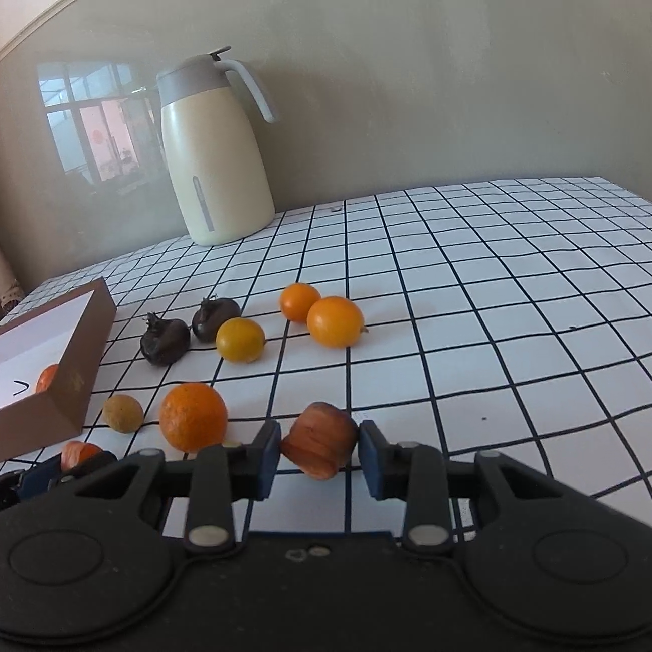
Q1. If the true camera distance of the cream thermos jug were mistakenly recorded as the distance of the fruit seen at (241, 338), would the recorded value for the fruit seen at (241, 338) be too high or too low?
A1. too high

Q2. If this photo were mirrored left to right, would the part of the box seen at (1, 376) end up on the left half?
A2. no

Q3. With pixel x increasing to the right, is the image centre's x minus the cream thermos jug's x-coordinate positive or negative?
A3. positive

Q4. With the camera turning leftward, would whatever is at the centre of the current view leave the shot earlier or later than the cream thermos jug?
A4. earlier

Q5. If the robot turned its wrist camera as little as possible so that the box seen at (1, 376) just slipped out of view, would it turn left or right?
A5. right

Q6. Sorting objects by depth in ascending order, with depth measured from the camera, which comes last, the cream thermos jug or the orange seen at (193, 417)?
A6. the cream thermos jug

